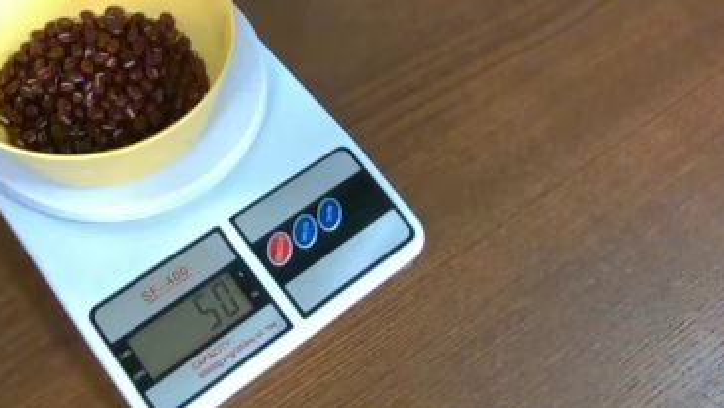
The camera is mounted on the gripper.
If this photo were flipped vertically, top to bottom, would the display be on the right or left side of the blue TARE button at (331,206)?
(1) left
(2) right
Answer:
(1)
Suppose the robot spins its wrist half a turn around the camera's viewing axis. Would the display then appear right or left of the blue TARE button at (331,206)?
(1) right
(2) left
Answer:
(1)
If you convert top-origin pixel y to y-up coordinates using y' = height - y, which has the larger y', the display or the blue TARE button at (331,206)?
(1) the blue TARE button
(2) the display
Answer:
(1)
